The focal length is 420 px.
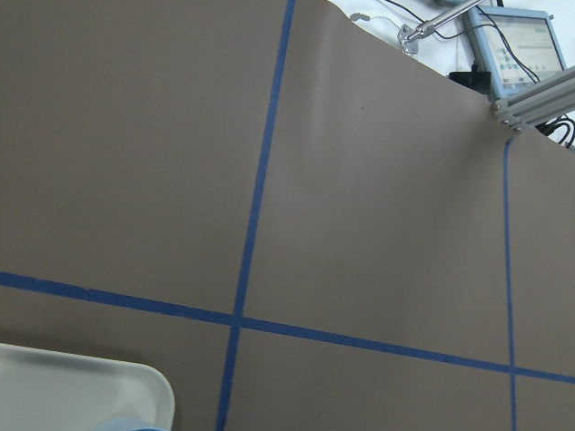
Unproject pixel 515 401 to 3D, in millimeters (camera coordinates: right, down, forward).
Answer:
(301, 246, 555)

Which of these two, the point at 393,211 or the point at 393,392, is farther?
the point at 393,211

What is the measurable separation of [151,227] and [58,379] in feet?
0.45

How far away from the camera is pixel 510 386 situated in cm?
55.6

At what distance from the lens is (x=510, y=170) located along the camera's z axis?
2.150 feet

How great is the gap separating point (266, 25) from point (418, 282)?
0.35m

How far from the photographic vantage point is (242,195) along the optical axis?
425 millimetres

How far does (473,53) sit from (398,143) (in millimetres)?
441

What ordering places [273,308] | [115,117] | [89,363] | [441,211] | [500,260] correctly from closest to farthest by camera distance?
[89,363] → [115,117] → [273,308] → [441,211] → [500,260]

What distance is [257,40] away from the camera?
47.3cm

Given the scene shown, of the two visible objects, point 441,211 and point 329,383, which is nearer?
point 329,383

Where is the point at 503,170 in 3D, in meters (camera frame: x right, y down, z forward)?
(0.331, -0.070, 0.647)

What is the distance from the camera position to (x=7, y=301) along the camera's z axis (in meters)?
0.31

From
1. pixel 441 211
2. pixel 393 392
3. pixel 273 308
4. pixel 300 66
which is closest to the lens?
pixel 273 308

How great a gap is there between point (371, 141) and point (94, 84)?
0.31 m

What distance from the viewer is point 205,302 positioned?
15.14 inches

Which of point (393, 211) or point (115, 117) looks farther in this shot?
point (393, 211)

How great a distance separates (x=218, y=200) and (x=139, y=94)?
0.400 ft

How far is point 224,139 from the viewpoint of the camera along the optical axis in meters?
0.43

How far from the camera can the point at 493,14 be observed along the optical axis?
876 millimetres

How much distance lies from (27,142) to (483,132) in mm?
594

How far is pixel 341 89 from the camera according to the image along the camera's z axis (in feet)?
1.70

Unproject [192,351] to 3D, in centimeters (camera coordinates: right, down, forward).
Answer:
(-8.4, 12.0, 37.0)
